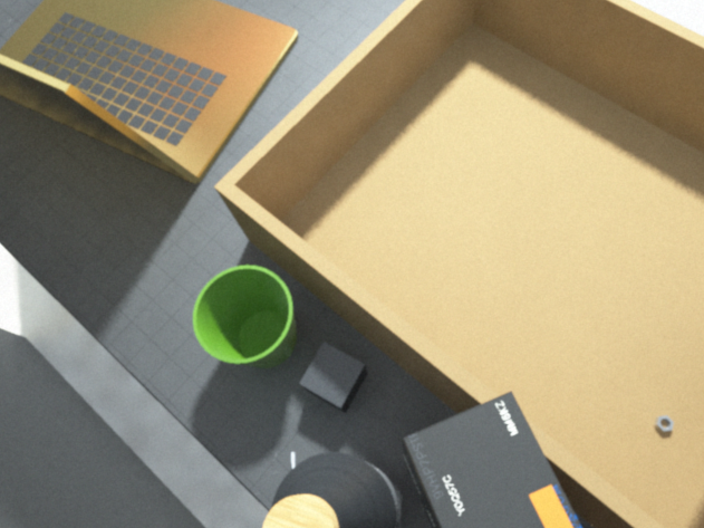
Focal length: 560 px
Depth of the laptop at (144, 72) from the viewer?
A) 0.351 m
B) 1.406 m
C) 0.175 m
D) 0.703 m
D
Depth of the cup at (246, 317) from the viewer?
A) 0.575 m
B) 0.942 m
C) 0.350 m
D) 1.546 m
A
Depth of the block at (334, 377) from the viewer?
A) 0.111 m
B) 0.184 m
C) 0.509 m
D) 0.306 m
C
